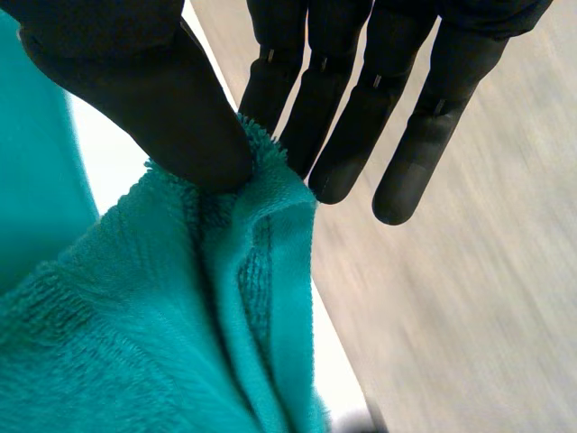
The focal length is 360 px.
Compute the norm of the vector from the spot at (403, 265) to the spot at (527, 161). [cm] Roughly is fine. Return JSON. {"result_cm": 24}
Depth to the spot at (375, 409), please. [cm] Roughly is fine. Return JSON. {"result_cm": 59}
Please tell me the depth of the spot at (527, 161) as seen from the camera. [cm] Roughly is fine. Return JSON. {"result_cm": 53}
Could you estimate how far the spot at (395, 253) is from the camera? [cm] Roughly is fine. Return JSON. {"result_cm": 60}
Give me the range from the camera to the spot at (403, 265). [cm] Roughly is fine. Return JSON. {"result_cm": 59}
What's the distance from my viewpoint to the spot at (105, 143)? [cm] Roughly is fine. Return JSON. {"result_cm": 32}
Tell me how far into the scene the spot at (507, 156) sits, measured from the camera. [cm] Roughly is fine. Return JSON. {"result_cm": 54}
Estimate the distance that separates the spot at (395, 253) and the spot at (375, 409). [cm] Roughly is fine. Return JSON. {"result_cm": 27}
